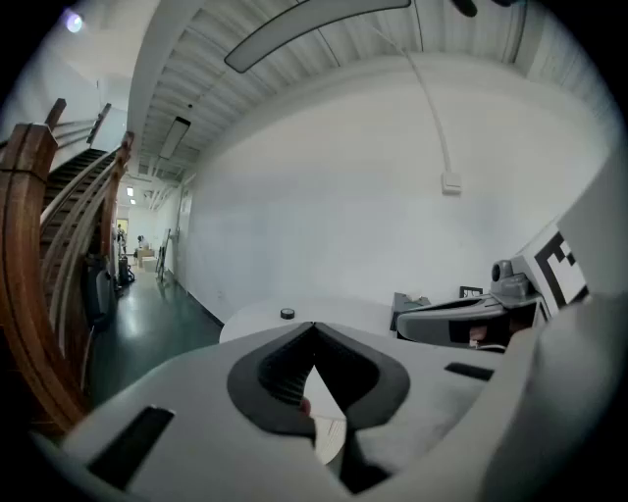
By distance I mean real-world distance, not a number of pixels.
Euclidean distance pixel (392, 180) to pixel (237, 324): 86 cm
depth of pixel (188, 335): 120 cm
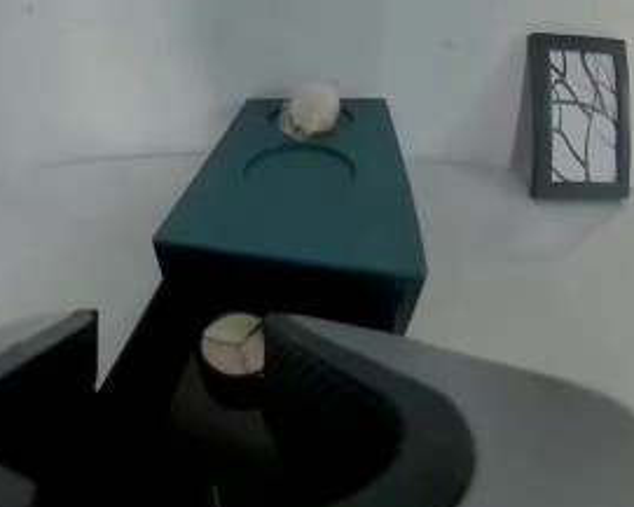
Euclidean distance pixel (57, 127) to pixel (146, 188): 23 cm
depth of pixel (436, 311): 27 cm
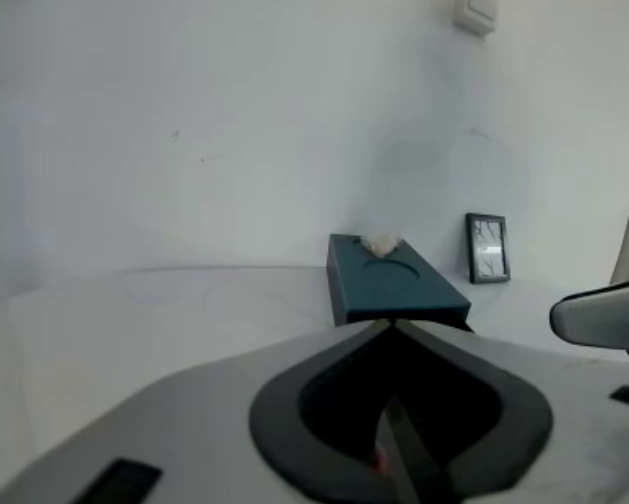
Euclidean distance pixel (212, 251) to pixel (512, 208): 66 cm
depth of pixel (517, 140): 39 cm
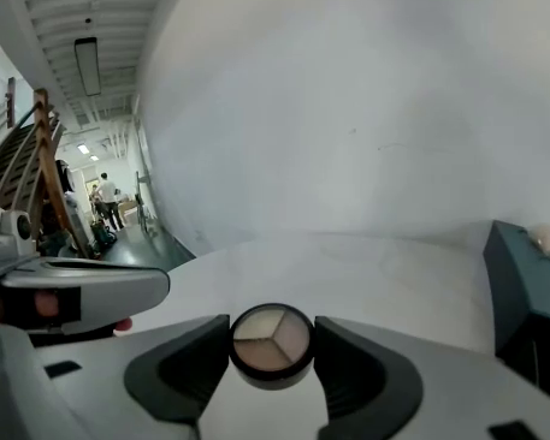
Euclidean distance pixel (131, 299) to pixel (203, 283): 20 cm
depth of pixel (131, 299): 9 cm
